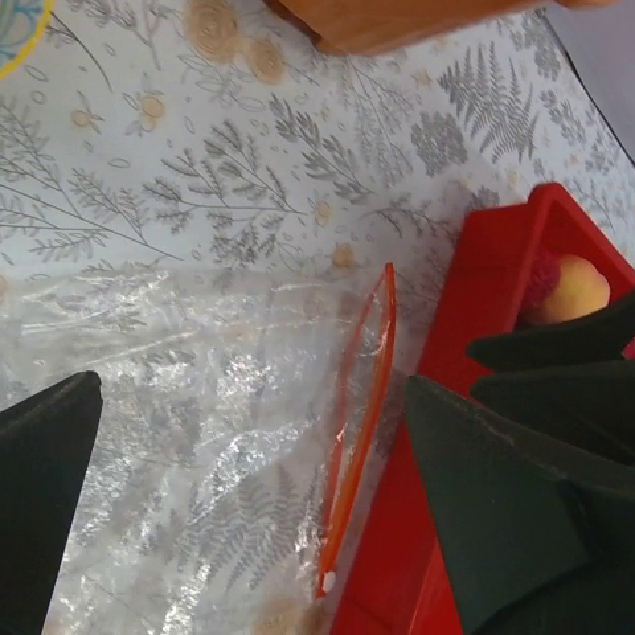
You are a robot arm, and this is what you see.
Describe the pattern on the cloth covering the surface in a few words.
Grey leaves, ferns and sprigs
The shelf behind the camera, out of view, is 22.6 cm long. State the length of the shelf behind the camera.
22.6 cm
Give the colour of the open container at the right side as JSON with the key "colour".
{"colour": "red"}
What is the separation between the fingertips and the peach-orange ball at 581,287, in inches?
Estimated at 16.6 inches.
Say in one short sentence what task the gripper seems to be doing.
The gripper seems to be reaching toward a clear plastic bag, perhaps to handle or open it.
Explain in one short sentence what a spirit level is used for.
A spirit level is used to check whether a surface is perfectly horizontal or vertical.
